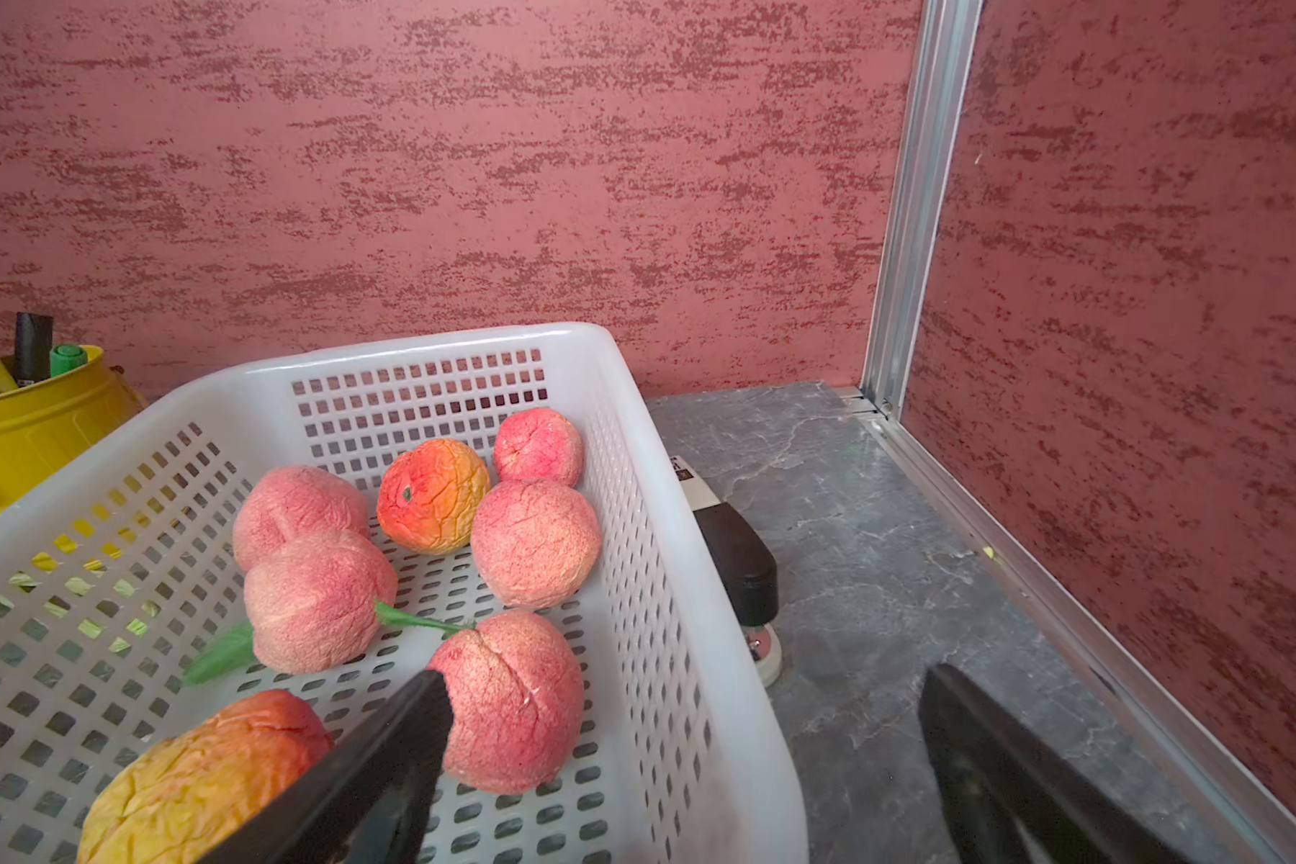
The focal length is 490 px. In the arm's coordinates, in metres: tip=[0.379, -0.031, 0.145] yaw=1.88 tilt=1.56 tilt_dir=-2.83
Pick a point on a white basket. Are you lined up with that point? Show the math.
White basket: pixel (121, 580)
Going straight down, the gripper lands: below the image
Offset right in the image ≈ -0.256 m
Offset up in the image ≈ 0.101 m
Image right, in the arm's axes = (cos(yaw), sin(yaw)) = (cos(1.88), sin(1.88)) = (-0.304, 0.953)
Image up, in the arm's axes = (-sin(yaw), cos(yaw)) = (-0.953, -0.304)
Move = offset right · image right + offset up · image up = -0.256 · (-0.304, 0.953) + 0.101 · (-0.953, -0.304) = (-0.018, -0.275) m
Target = tip + move = (0.379, -0.031) + (-0.018, -0.275) = (0.361, -0.306) m
Distance to move = √((-0.018)² + (-0.275)²) = 0.276 m
Lined up (within 0.02 m)? 0.276 ≥ 0.02, so no
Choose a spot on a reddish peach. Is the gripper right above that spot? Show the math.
Reddish peach: pixel (510, 667)
Going straight down, the gripper lands: below the image
Offset right in the image ≈ -0.071 m
Offset up in the image ≈ 0.066 m
Image right, in the arm's axes = (cos(yaw), sin(yaw)) = (cos(1.88), sin(1.88)) = (-0.304, 0.953)
Image up, in the arm's axes = (-sin(yaw), cos(yaw)) = (-0.953, -0.304)
Move = offset right · image right + offset up · image up = -0.071 · (-0.304, 0.953) + 0.066 · (-0.953, -0.304) = (-0.041, -0.088) m
Target = tip + move = (0.379, -0.031) + (-0.041, -0.088) = (0.338, -0.119) m
Distance to move = √((-0.041)² + (-0.088)²) = 0.097 m
Lined up (within 0.02 m)? 0.097 ≥ 0.02, so no
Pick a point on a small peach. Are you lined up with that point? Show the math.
Small peach: pixel (433, 490)
Going straight down, the gripper lands: below the image
Offset right in the image ≈ -0.146 m
Offset up in the image ≈ 0.171 m
Image right, in the arm's axes = (cos(yaw), sin(yaw)) = (cos(1.88), sin(1.88)) = (-0.304, 0.953)
Image up, in the arm's axes = (-sin(yaw), cos(yaw)) = (-0.953, -0.304)
Move = offset right · image right + offset up · image up = -0.146 · (-0.304, 0.953) + 0.171 · (-0.953, -0.304) = (-0.119, -0.191) m
Target = tip + move = (0.379, -0.031) + (-0.119, -0.191) = (0.260, -0.222) m
Distance to move = √((-0.119)² + (-0.191)²) = 0.225 m
Lined up (within 0.02 m)? 0.225 ≥ 0.02, so no
